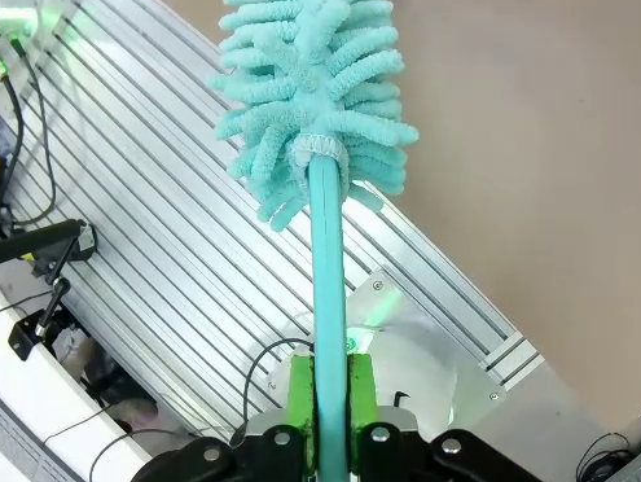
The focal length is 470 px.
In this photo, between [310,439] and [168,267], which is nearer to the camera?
[310,439]

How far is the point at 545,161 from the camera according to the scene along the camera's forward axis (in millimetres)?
351

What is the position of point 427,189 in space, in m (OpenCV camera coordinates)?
(0.090, -0.043, 0.389)

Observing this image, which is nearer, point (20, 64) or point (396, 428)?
point (396, 428)

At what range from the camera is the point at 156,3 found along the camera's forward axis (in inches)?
21.87

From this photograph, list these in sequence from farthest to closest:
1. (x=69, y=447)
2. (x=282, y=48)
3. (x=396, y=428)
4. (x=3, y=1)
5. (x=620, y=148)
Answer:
(x=69, y=447) > (x=3, y=1) > (x=620, y=148) > (x=282, y=48) > (x=396, y=428)

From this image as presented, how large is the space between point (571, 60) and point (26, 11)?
69.9 cm

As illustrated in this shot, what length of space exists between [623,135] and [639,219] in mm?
71

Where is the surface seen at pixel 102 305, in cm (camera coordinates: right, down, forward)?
(-34.8, 10.3, 69.9)

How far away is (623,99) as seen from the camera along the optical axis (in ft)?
1.032

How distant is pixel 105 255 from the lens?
676 millimetres

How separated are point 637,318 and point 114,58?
2.278 feet

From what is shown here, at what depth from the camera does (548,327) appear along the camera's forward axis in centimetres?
38.3

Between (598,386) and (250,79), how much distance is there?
1.350ft

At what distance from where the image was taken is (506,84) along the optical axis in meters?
0.345

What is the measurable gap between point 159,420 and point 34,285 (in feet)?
0.948

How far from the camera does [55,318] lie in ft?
2.163

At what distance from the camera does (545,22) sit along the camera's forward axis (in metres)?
0.320

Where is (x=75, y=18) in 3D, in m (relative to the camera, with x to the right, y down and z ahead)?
(-0.358, -0.332, 0.582)

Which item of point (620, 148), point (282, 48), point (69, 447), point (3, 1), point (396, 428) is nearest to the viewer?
point (396, 428)

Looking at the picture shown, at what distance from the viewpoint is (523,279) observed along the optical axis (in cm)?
38.2

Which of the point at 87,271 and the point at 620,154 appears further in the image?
the point at 87,271

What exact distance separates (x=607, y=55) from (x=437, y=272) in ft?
0.996
